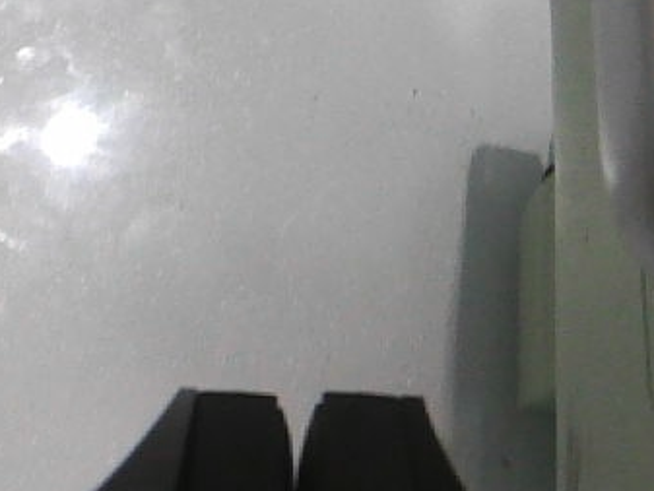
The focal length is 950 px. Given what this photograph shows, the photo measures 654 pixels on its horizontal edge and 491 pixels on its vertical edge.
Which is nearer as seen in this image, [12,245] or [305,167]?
[12,245]

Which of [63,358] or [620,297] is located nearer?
[620,297]

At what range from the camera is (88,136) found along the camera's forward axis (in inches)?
14.17

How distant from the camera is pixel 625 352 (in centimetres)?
23.6

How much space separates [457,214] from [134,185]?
132mm

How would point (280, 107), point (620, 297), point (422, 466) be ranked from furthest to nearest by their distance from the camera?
point (280, 107) > point (620, 297) > point (422, 466)

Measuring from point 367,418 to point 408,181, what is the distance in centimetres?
28.8

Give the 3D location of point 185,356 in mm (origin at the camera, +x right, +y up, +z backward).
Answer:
(-51, -40, -339)

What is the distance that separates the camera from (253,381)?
13.54 inches

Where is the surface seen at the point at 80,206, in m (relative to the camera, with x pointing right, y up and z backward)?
(-0.091, 0.014, -0.348)

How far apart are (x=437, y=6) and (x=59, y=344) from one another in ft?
0.744

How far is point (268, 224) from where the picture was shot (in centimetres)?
36.8

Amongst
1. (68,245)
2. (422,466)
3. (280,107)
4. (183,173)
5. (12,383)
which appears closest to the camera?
(422,466)

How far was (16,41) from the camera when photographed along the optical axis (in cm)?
36.6

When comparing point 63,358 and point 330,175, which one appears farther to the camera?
point 330,175

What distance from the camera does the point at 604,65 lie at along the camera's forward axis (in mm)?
165

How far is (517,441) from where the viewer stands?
363 millimetres

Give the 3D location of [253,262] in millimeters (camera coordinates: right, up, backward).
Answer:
(-28, -7, -360)

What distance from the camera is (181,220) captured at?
1.175 feet

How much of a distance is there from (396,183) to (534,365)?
93mm

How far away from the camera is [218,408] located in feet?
0.364

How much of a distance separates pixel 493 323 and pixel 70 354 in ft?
0.536

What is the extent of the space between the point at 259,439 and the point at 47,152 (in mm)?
272
